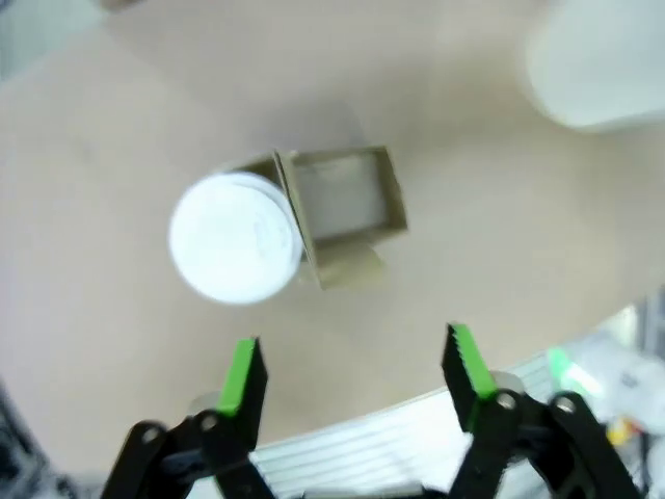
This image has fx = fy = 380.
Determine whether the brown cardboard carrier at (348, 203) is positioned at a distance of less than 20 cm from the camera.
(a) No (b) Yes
(a)
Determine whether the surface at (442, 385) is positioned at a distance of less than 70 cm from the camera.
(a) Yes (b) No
(a)
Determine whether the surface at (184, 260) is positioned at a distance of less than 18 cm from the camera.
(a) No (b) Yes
(a)
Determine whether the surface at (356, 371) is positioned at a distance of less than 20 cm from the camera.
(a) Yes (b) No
(b)
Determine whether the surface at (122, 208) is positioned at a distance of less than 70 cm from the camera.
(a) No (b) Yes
(b)
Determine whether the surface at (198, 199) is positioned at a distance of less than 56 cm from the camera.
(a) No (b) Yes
(b)
